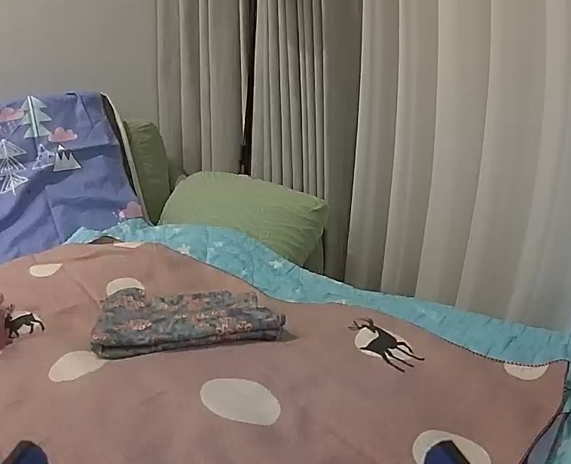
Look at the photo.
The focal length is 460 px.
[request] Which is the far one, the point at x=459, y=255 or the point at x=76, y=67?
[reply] the point at x=76, y=67
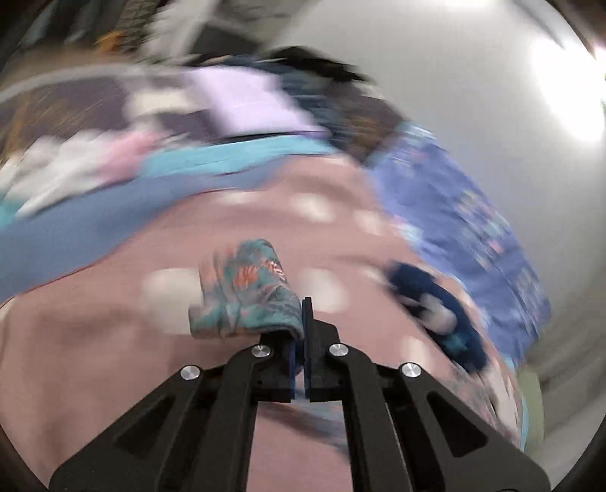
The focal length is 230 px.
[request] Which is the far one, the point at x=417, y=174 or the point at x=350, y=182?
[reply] the point at x=417, y=174
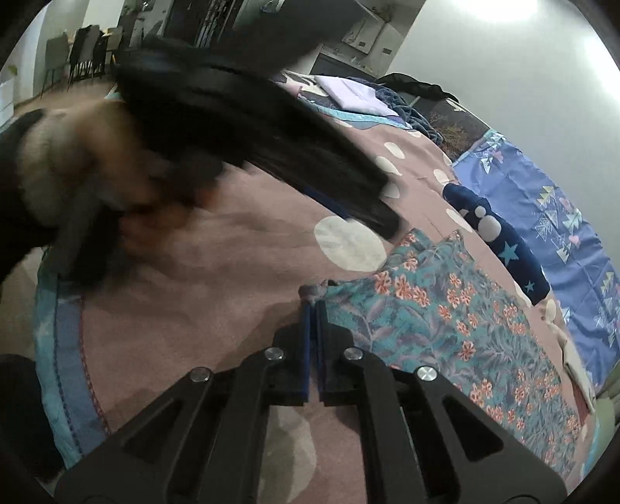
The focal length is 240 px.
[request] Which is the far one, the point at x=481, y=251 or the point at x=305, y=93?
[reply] the point at x=305, y=93
